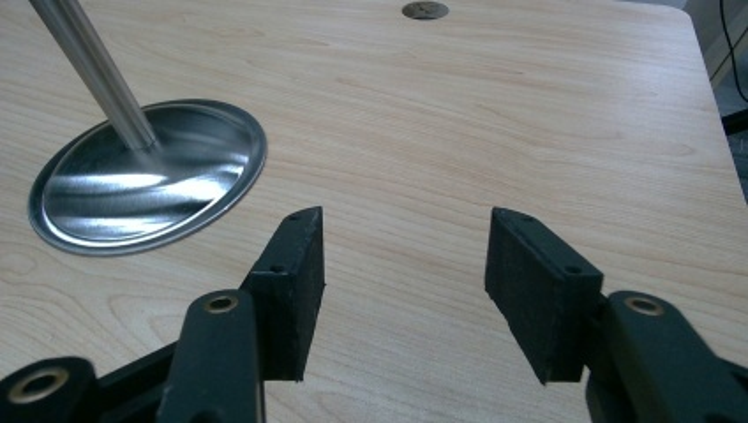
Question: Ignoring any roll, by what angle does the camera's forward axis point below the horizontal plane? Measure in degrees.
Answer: 49

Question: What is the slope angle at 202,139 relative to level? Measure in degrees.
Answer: 4

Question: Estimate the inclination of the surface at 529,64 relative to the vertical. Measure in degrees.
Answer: 90

